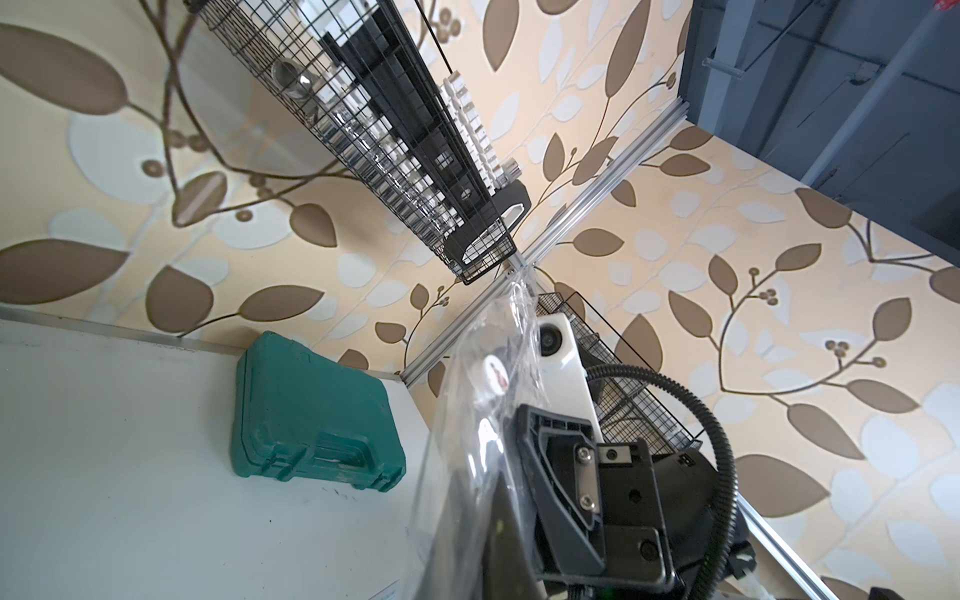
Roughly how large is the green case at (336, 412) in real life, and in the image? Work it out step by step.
Real size ≈ 23.5 cm
Edges: (235, 402), (393, 419)
Size in pixels = sqrt((393 - 235)^2 + (419 - 402)^2) = 159 px
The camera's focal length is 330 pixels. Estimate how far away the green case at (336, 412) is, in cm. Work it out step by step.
Distance from the camera = focal length * real size / size in pixels = 330 * 23.5 / 159 = 48.8 cm
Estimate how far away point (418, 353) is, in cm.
88.2
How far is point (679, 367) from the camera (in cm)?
68.6
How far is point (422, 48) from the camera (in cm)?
38.8
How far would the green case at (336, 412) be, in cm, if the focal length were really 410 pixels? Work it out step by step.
Distance from the camera = focal length * real size / size in pixels = 410 * 23.5 / 159 = 60.6 cm
